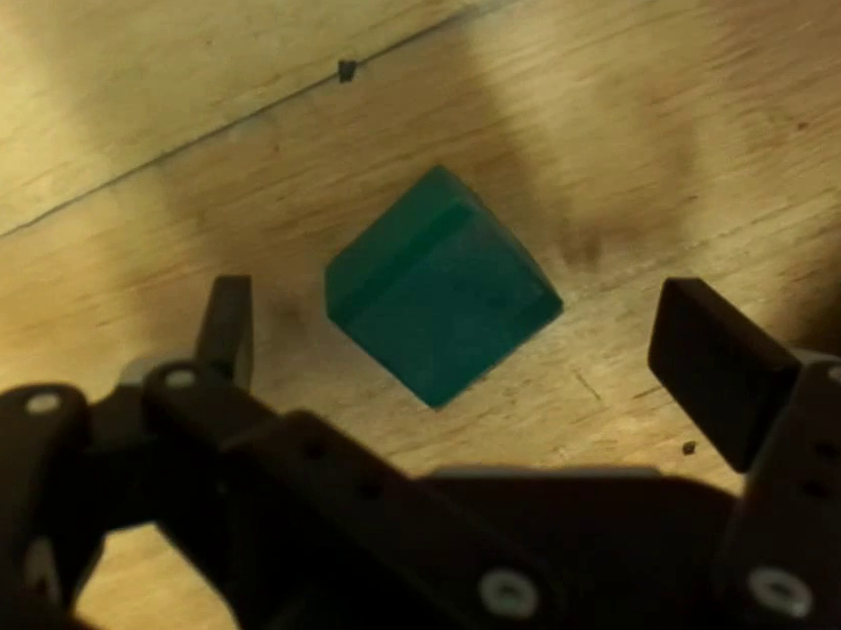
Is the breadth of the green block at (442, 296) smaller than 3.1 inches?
Yep.

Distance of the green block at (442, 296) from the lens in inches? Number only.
6.1

